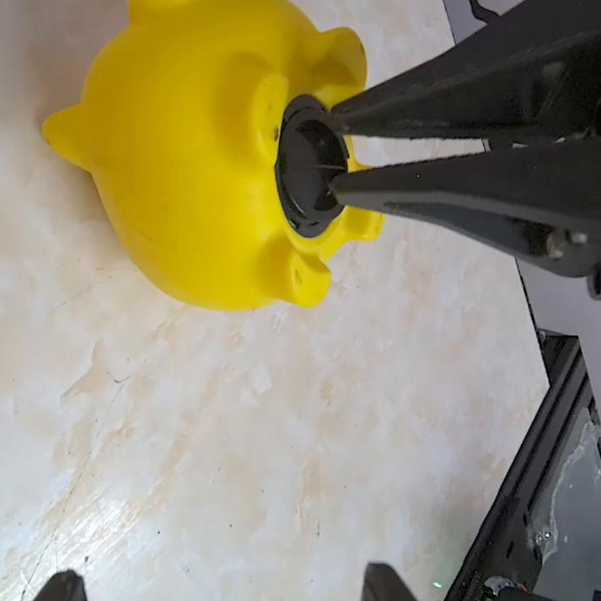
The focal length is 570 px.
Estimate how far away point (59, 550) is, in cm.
22.6
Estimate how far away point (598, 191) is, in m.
0.127
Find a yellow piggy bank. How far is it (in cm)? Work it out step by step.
Pixel: (219, 51)
Endpoints: (146, 274), (315, 27)
Size in pixels = √((315 - 146)² + (274 - 27)²) = 299 px
True size ≈ 10.3 cm
Distance from the camera = focal length · true size / size in pixels = 570 · 10.3 / 299 = 19.6 cm
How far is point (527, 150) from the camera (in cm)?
13.7
